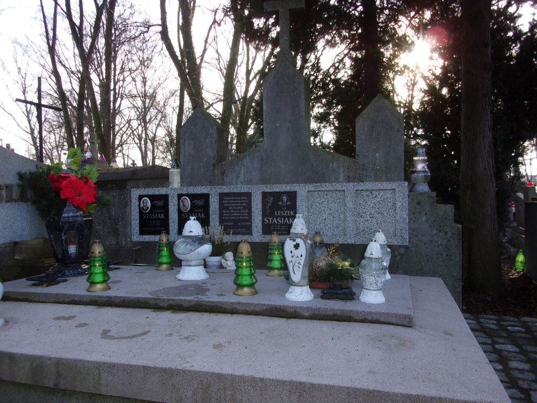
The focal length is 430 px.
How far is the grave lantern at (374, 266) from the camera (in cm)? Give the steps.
Opposite edges: (373, 238), (372, 304)
Real size ≈ 30.5 cm
Apparent size = √((373 - 372)² + (304 - 238)²) = 66 px
Distance from the camera = focal length × real size / apparent size = 430 × 30.5 / 66 = 198.7 cm
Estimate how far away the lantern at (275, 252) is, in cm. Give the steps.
Opposite edges: (274, 232), (275, 276)
Real size ≈ 26.4 cm
Apparent size = √((275 - 274)² + (276 - 232)²) = 44 px
Distance from the camera = focal length × real size / apparent size = 430 × 26.4 / 44 = 258.0 cm
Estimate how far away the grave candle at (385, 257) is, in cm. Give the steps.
Opposite edges: (377, 230), (391, 278)
Real size ≈ 30.0 cm
Apparent size = √((391 - 377)² + (278 - 230)²) = 50 px
Distance from the camera = focal length × real size / apparent size = 430 × 30.0 / 50 = 258.0 cm
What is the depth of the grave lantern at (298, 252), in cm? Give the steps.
Opposite edges: (298, 214), (299, 301)
Real size ≈ 39.3 cm
Apparent size = √((299 - 298)² + (301 - 214)²) = 87 px
Distance from the camera = focal length × real size / apparent size = 430 × 39.3 / 87 = 194.2 cm
